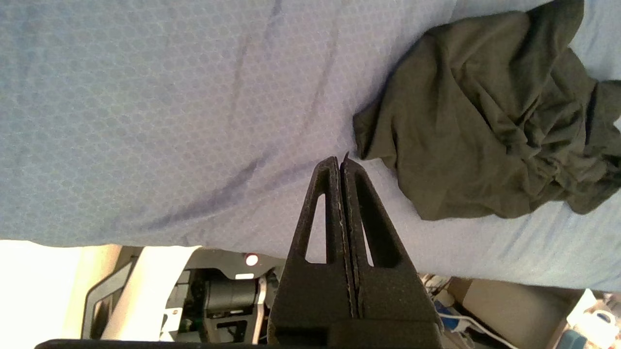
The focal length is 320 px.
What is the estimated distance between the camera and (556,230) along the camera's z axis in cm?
59.8

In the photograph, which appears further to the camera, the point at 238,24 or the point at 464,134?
the point at 464,134

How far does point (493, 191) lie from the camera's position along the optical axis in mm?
396

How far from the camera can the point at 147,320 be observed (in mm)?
617

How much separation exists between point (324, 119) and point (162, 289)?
0.53 metres

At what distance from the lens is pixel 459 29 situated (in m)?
0.30

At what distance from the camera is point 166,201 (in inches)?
9.75

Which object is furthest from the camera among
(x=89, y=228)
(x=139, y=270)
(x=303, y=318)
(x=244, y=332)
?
(x=244, y=332)

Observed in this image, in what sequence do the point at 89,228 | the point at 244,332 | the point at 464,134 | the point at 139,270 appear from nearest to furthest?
1. the point at 89,228
2. the point at 464,134
3. the point at 139,270
4. the point at 244,332

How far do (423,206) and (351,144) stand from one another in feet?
0.41

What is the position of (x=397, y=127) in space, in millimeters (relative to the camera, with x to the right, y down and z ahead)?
(79, -45, 296)

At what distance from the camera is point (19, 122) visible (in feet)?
0.61

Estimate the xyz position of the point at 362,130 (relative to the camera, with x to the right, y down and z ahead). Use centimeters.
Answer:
(4.6, -4.2, 29.5)

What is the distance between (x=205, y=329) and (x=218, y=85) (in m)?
0.69

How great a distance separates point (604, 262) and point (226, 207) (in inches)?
38.32

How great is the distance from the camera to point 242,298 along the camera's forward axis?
2.511ft

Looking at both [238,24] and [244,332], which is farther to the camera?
[244,332]

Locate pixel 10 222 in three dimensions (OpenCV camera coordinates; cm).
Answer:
(-20.9, 3.3, 21.7)

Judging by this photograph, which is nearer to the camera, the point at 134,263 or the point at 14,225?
the point at 14,225

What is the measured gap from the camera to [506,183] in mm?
402

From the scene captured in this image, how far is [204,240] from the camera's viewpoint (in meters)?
0.31

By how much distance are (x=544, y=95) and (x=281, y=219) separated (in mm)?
357

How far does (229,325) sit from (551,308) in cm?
110.0
